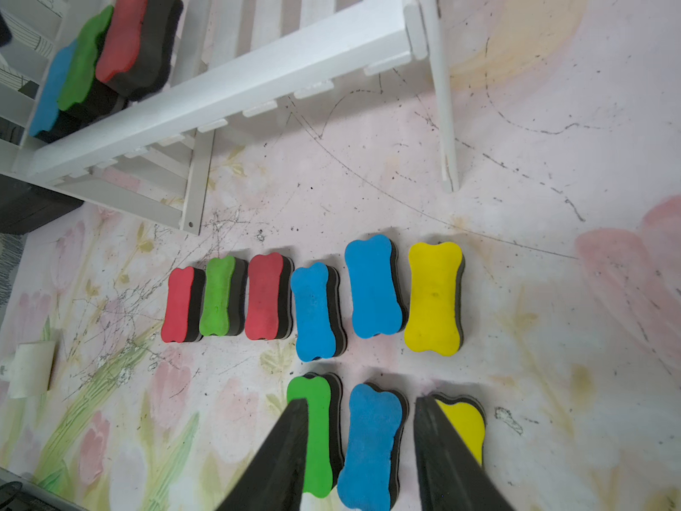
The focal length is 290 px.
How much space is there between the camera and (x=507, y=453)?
0.173 metres

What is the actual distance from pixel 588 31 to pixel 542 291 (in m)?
0.187

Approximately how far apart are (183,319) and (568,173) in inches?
13.73

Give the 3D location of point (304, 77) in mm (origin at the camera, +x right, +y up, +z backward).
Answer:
(-15, 70, -121)

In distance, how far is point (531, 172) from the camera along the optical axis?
19.8 cm

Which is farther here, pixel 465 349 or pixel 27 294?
pixel 27 294

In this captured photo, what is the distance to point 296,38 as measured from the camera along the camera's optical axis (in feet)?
0.396

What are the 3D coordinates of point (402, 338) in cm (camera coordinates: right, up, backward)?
(4.8, -5.9, -21.6)

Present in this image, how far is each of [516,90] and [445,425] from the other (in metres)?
0.241

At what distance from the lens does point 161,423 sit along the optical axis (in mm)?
308

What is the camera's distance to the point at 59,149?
0.201 meters

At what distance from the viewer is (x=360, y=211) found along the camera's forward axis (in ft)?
0.835

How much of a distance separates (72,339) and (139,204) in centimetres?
25.6

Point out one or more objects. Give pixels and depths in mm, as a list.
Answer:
- mat (572, 132): 191 mm

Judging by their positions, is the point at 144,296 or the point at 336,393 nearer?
the point at 336,393

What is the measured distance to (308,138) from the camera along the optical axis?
301 mm

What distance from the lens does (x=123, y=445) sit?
0.325 metres

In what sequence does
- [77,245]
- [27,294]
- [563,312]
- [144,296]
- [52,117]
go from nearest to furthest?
[563,312] < [52,117] < [144,296] < [77,245] < [27,294]
